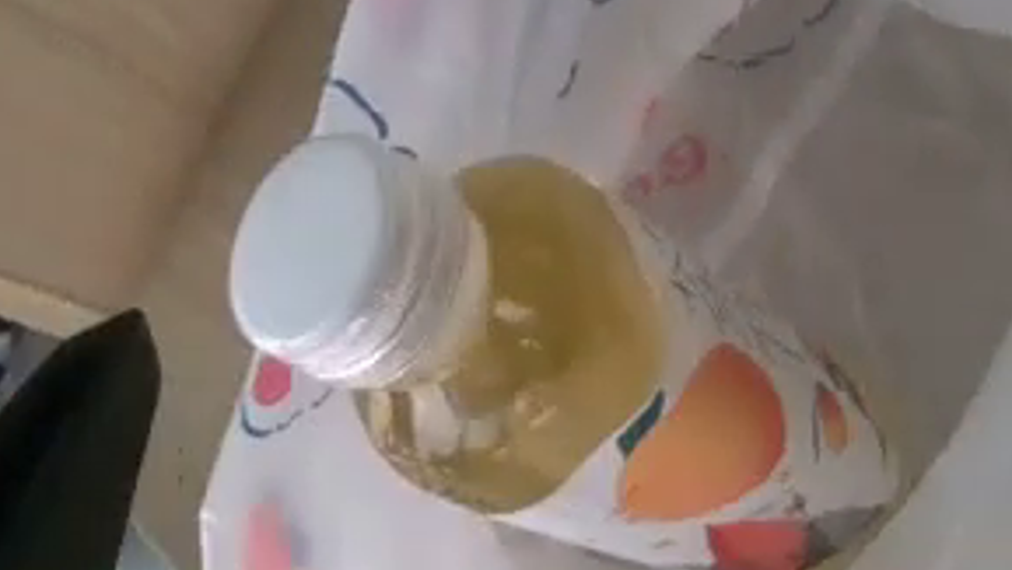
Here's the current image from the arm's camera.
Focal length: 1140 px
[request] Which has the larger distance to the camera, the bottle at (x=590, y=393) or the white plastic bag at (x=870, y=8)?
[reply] white plastic bag
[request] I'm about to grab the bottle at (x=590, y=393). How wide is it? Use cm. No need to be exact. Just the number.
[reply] 6
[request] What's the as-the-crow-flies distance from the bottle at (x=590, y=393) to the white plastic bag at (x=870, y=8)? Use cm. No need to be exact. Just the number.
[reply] 20
